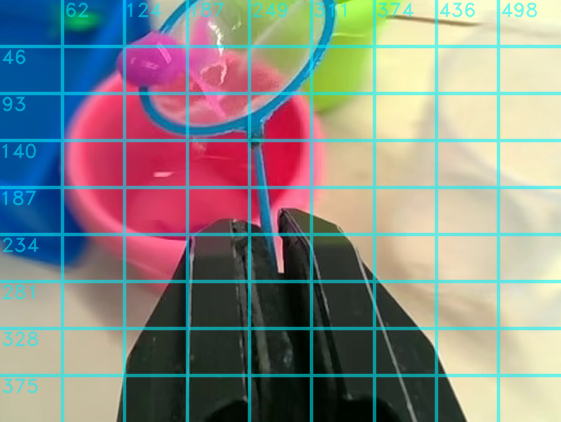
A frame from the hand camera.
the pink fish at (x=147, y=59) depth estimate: 191mm
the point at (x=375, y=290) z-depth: 70mm
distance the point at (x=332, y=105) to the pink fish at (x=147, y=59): 168mm
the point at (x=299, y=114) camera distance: 234mm
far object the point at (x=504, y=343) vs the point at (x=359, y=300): The point at (x=504, y=343)
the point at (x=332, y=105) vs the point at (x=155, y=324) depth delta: 272mm
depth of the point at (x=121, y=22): 278mm
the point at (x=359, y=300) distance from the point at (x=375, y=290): 4mm
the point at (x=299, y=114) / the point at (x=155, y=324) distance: 179mm
